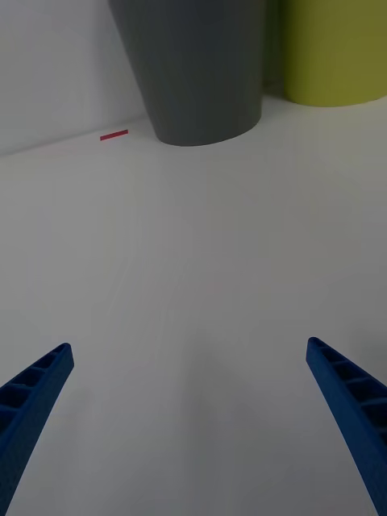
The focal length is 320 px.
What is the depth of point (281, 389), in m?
0.170
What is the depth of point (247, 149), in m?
0.380
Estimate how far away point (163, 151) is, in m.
0.425
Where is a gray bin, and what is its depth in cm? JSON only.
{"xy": [197, 72], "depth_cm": 35.1}
